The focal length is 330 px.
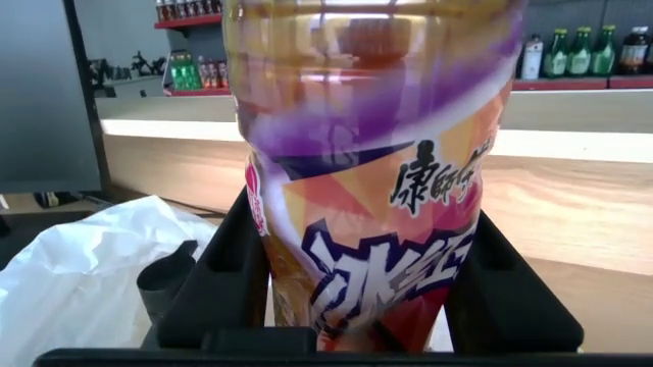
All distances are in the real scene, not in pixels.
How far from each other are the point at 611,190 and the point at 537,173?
2.40 inches

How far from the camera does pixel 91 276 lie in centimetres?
20.0

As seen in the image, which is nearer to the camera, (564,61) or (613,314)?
(613,314)

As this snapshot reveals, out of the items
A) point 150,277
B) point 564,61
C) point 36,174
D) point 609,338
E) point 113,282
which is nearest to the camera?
point 150,277

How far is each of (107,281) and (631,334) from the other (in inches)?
15.78

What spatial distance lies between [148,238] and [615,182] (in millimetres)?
381

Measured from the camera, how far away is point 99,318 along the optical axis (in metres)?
0.21

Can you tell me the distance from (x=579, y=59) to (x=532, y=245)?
1.44 m

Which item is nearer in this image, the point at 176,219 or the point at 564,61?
the point at 176,219

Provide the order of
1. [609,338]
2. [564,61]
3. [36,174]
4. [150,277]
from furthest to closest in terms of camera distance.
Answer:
1. [564,61]
2. [36,174]
3. [609,338]
4. [150,277]

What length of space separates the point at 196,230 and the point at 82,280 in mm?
70

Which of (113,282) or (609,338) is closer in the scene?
(113,282)

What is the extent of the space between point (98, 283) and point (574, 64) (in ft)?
5.80

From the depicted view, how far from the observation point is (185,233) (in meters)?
0.21

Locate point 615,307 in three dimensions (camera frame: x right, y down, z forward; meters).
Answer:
(0.262, 0.112, 0.300)

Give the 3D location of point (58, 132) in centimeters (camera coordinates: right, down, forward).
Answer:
(-30.6, -6.0, 37.9)

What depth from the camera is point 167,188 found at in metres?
0.55

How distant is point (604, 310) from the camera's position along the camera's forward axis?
0.30m

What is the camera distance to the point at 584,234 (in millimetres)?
329

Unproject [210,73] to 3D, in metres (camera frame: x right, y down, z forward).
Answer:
(-0.632, -0.606, 1.831)

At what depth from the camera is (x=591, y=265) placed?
1.116ft

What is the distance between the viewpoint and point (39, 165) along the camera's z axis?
0.39m

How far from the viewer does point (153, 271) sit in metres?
0.17
